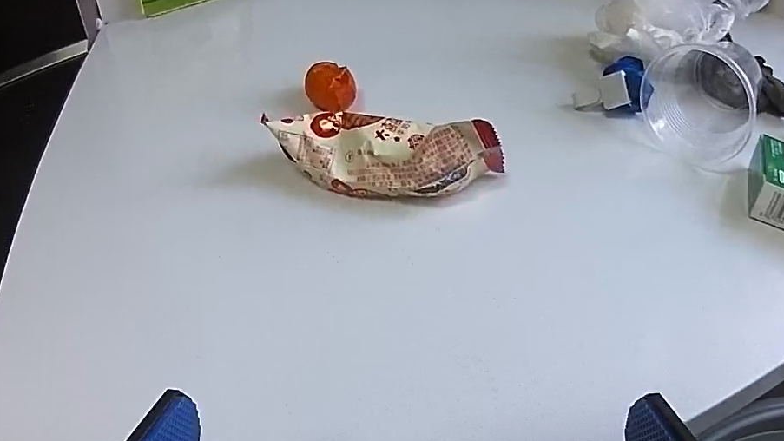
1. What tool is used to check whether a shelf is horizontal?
A spirit level
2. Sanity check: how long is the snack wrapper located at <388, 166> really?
11.0 cm
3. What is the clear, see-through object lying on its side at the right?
It is a clear plastic cup.
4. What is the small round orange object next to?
It is next to a crinkled wrapper with red ends.
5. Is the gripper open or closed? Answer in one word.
Open
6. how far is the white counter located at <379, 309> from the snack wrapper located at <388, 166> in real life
7.5 cm
